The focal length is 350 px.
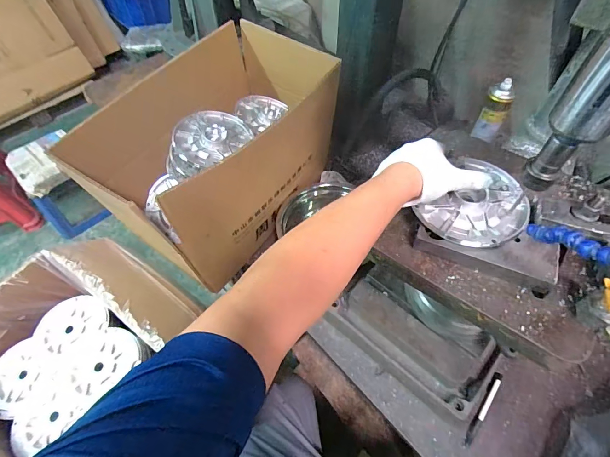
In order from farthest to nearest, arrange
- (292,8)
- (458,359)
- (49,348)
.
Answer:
(292,8), (49,348), (458,359)

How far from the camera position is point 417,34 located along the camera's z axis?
1.154 metres

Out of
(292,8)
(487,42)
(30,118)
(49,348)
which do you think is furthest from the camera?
(30,118)

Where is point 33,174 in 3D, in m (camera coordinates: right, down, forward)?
(-1.117, -0.223, 1.425)

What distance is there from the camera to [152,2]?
1916mm

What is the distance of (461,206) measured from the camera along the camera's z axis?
42.1 centimetres

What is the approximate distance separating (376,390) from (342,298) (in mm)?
174

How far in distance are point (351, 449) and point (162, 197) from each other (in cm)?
94.8

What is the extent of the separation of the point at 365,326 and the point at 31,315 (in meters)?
0.653

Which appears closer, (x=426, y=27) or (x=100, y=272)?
(x=100, y=272)

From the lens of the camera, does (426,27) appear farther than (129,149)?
Yes

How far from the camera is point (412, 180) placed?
38.0cm

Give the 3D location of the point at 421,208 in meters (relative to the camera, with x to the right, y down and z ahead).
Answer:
(0.142, -0.025, 0.424)

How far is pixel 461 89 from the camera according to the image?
3.800 ft

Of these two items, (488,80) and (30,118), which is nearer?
(488,80)

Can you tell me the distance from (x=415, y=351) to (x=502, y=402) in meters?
0.179

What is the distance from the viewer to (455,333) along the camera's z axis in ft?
1.947

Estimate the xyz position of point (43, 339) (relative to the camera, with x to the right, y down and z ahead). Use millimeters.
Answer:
(-491, 209, 651)

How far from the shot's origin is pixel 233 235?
0.681m

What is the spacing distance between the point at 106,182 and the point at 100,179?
13 mm

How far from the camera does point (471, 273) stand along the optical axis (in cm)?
40.5

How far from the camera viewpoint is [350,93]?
0.819 m

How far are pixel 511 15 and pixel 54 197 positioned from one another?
179.2 centimetres
